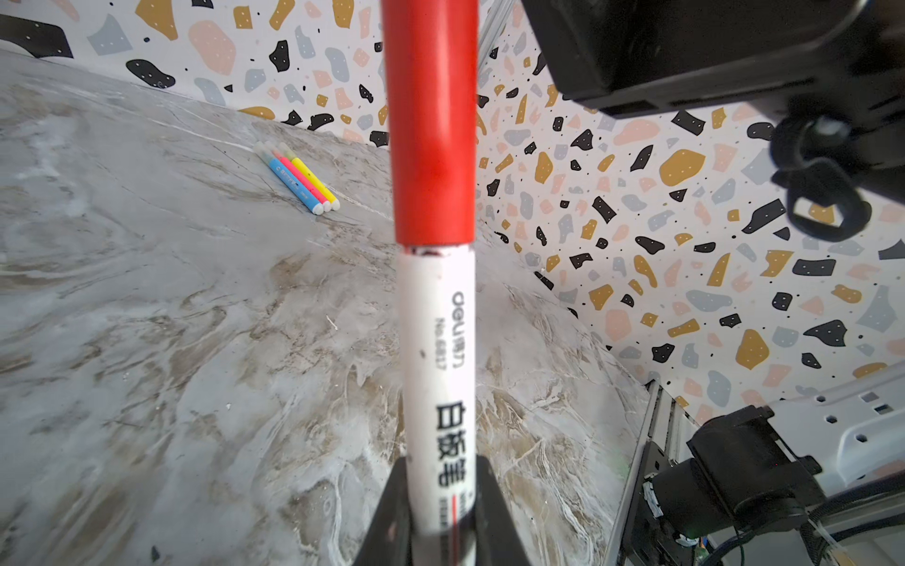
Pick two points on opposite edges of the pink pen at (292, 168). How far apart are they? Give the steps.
Physical size ≈ 13.6 cm
Opposite edges: (267, 140), (330, 210)
Apparent size = √((330 - 267)² + (210 - 140)²) = 94 px
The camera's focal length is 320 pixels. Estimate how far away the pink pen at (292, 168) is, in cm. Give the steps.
Distance from the camera = focal length × physical size / apparent size = 320 × 13.6 / 94 = 46.3 cm
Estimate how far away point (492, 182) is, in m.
0.791
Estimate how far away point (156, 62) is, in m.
0.432
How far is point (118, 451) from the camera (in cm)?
17.4
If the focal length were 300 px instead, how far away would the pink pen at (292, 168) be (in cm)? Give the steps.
Distance from the camera = focal length × physical size / apparent size = 300 × 13.6 / 94 = 43.4 cm
